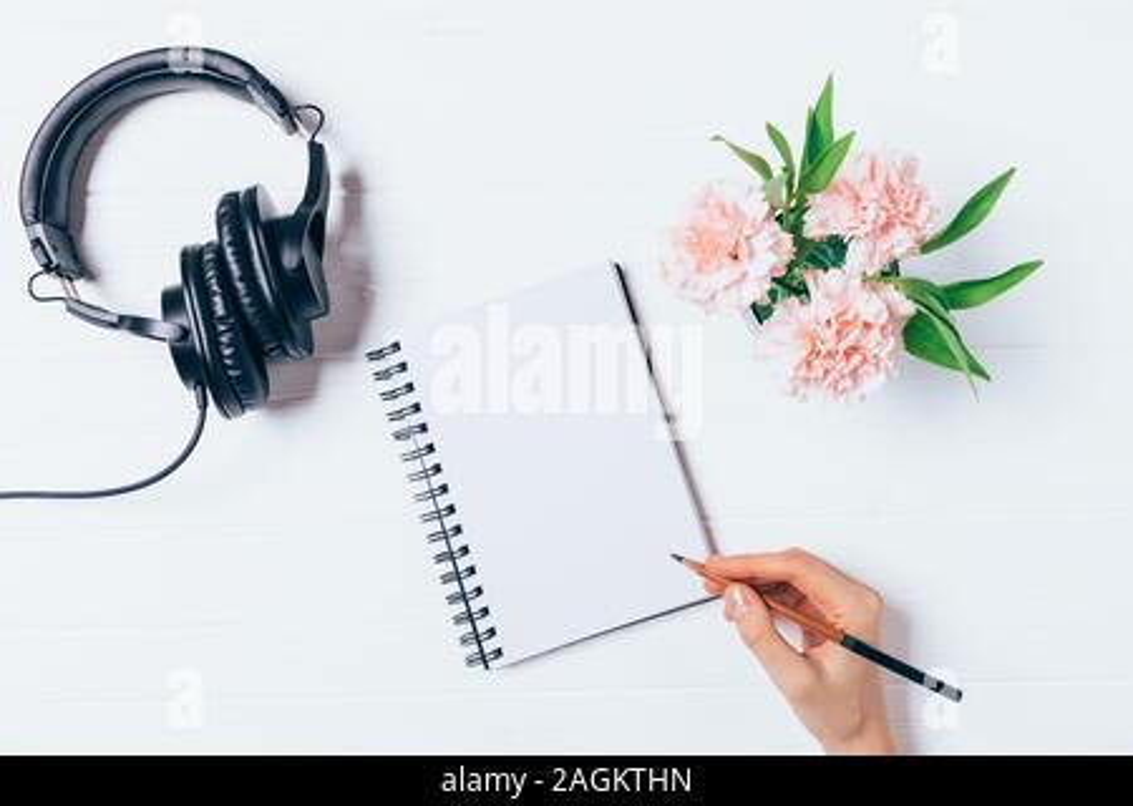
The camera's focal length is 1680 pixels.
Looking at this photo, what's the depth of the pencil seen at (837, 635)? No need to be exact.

96 centimetres

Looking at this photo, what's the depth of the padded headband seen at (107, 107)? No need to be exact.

100 centimetres

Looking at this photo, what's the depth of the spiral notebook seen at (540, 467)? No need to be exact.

102 centimetres

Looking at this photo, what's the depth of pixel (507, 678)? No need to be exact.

103 centimetres

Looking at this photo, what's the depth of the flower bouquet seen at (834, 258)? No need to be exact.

93 centimetres

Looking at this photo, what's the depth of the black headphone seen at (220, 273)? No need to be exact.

95 centimetres

